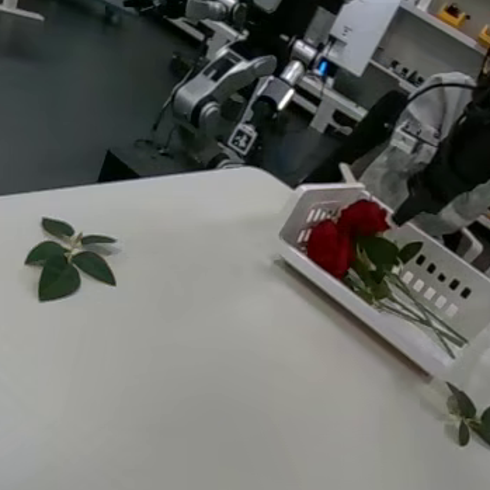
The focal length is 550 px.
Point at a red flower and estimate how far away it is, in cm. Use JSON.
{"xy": [327, 246], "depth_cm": 85.3}
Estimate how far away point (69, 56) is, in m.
3.839
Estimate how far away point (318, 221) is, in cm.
94.4
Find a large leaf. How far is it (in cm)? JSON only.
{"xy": [91, 264], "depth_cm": 62.3}
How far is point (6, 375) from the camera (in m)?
0.450
